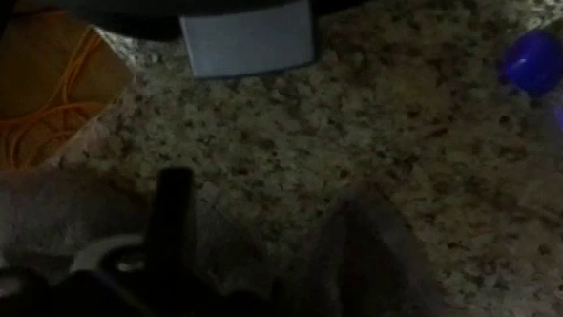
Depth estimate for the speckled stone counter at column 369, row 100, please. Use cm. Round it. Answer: The camera is 42 cm from the speckled stone counter at column 369, row 100.
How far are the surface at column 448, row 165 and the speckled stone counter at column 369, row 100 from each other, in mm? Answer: I get 63 mm.
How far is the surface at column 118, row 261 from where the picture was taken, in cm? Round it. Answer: About 12 cm from the camera.
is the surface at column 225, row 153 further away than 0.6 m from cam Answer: No.
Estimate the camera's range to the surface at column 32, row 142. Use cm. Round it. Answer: Looks like 139 cm.
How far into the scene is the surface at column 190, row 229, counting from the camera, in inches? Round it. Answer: It's roughly 6 in from the lens.
